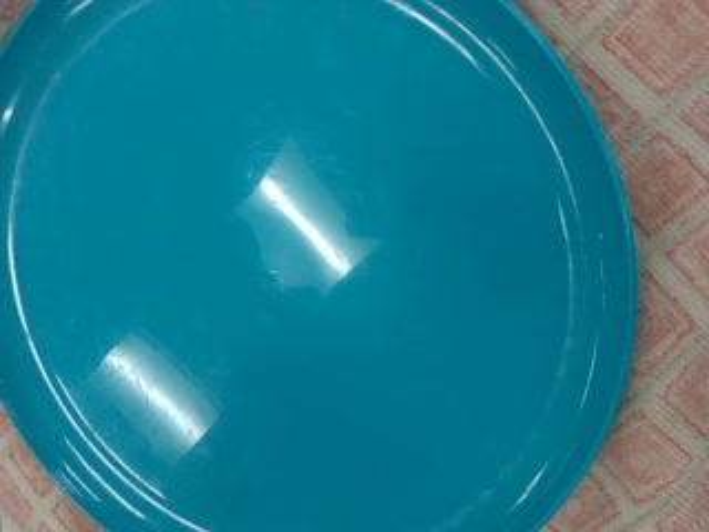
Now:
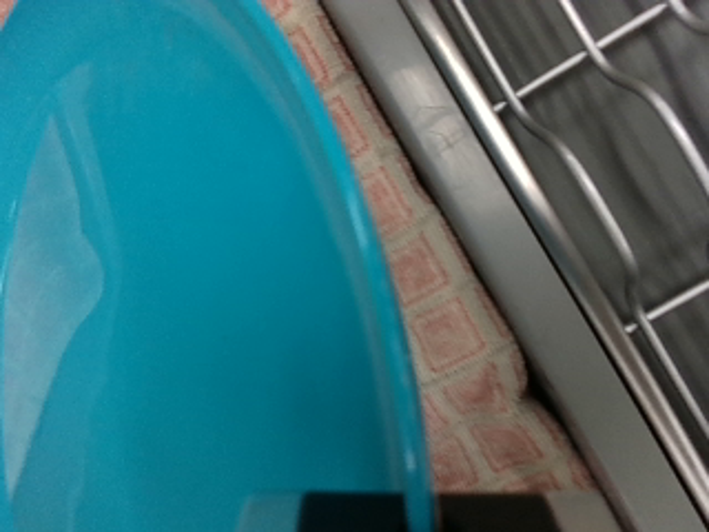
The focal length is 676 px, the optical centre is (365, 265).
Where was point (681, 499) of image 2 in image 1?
out of view
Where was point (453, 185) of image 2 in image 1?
out of view
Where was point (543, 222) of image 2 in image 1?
out of view
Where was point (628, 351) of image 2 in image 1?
out of view
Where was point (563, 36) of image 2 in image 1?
out of view
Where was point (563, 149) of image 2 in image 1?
out of view
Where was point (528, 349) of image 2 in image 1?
out of view
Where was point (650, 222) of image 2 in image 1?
out of view
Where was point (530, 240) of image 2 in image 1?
out of view
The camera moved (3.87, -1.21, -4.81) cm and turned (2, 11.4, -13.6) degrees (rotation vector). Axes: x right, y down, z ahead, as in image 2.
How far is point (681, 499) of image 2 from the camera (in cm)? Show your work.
Same point in image 1: out of view, so can't triangulate
Depth by eye ≈ 17.8 cm
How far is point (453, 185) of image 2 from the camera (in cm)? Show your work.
Same point in image 1: out of view, so can't triangulate
Depth by eye ≈ 17.8 cm
